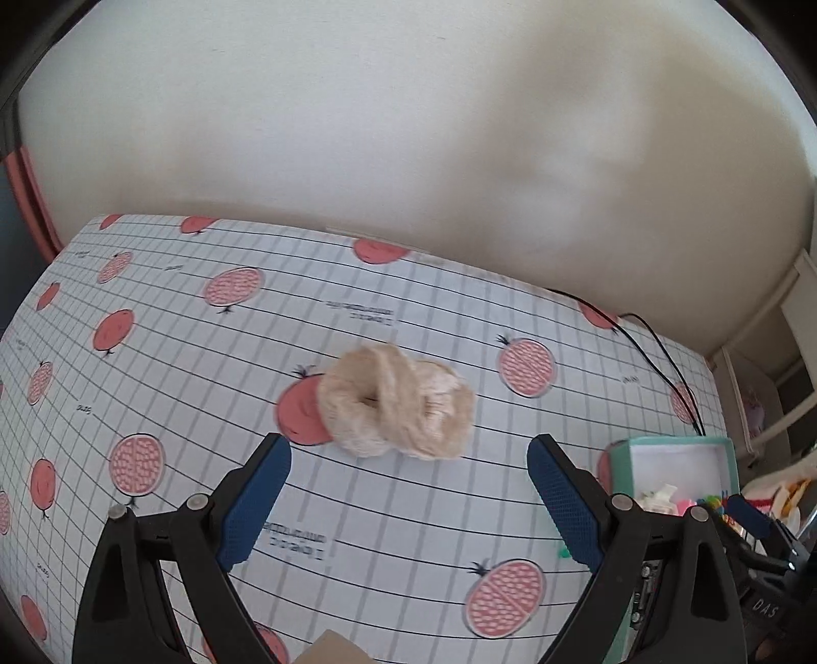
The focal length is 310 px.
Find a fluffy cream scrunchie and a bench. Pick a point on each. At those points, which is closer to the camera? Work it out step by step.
Fluffy cream scrunchie: at (396, 409), depth ≈ 21.8 cm
Bench: at (169, 358), depth ≈ 24.0 cm
Comparison: 21.8 < 24.0
Closer to the camera: fluffy cream scrunchie
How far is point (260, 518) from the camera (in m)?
0.078
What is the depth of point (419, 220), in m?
0.395
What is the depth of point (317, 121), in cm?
30.1
